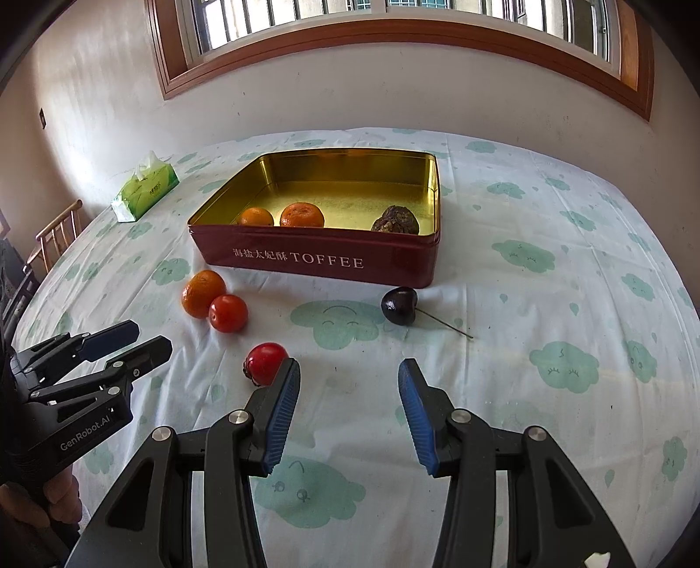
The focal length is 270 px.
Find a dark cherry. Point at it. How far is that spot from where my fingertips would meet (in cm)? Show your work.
Where the fingertips would meet: pixel (351, 370), depth ≈ 12.9 cm
Dark cherry: pixel (399, 302), depth ≈ 18.3 cm
Ahead = object depth - fingertip depth = 18.3 - 12.9 = 5.4 cm
Right of the fingertips ≈ 3.4 cm
Down from the fingertips ≈ -3.2 cm
Total distance = √(ahead² + right² + down²) = √(5.4² + 3.4² + (-3.2)²) = 7.1 cm
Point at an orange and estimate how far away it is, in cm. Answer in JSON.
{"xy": [205, 286], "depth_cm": 19.4}
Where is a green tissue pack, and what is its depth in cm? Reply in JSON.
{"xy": [154, 178], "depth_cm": 39.0}
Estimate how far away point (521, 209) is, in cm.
28.1
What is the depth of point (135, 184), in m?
0.370
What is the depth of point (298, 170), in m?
0.344
